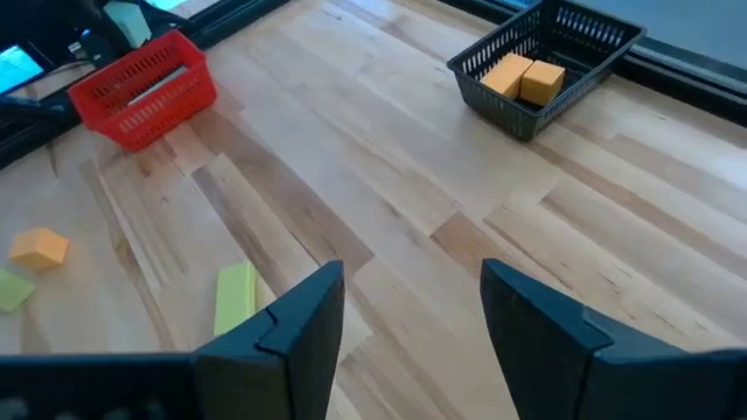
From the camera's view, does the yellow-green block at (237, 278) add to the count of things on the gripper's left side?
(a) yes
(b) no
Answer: a
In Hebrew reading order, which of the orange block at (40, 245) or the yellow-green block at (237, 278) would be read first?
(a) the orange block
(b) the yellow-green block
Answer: b
